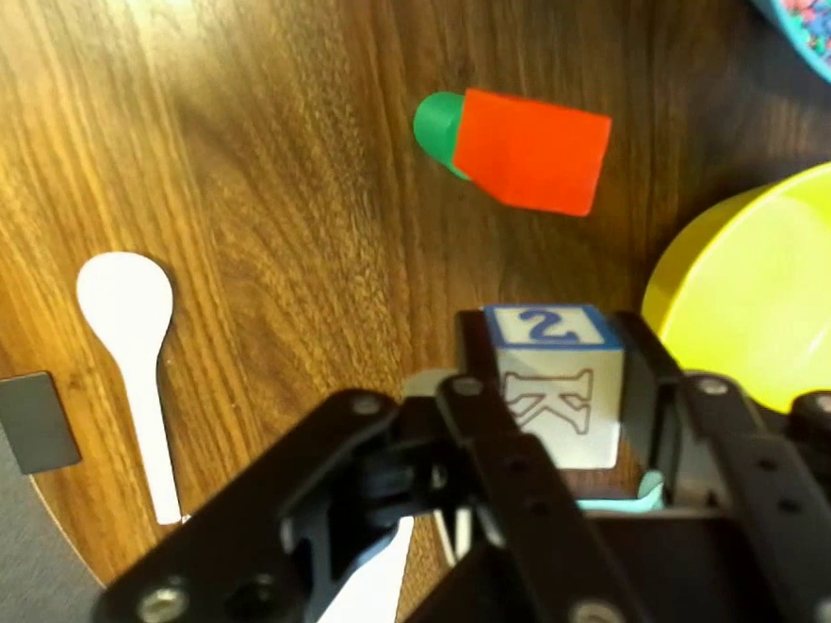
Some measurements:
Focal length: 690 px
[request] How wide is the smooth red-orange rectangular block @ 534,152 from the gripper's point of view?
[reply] about 31 millimeters
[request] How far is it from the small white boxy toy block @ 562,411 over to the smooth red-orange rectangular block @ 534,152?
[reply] about 82 millimeters
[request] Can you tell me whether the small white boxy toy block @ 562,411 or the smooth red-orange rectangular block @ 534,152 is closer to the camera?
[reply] the small white boxy toy block
